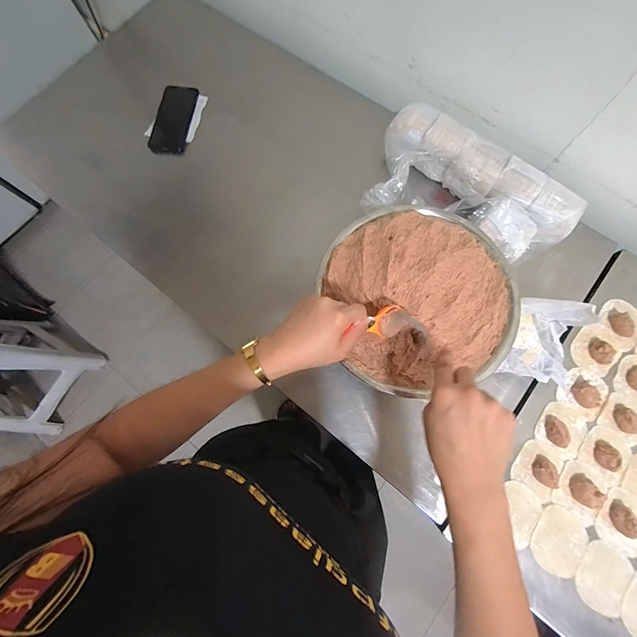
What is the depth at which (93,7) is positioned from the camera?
1084mm

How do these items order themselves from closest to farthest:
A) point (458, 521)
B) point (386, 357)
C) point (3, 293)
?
point (458, 521) → point (386, 357) → point (3, 293)

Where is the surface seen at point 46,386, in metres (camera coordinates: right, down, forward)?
(-1.030, 0.256, 1.173)

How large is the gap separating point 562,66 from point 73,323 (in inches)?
73.09

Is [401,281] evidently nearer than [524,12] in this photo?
Yes

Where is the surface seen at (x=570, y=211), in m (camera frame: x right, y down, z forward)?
(0.419, -0.178, 0.516)

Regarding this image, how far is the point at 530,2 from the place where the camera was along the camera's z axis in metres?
0.475

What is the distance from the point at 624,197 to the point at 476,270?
34.6 cm

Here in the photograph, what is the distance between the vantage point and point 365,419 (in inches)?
20.63

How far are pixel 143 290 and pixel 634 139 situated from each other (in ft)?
5.265

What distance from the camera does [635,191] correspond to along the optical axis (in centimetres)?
53.3

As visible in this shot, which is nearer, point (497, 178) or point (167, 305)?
point (497, 178)

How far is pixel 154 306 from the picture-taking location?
4.675 feet

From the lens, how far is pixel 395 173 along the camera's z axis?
1.682ft

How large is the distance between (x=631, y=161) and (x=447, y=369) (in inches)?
20.58

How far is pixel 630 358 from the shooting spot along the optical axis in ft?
1.750

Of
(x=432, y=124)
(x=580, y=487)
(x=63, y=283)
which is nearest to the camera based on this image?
(x=580, y=487)

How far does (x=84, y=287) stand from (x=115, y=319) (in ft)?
0.716

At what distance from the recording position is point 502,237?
0.504 m

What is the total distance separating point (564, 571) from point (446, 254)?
500 mm

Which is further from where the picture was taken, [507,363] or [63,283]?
[63,283]

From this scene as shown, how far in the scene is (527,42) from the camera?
0.499 metres

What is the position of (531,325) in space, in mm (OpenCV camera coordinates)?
(351, 12, 510)
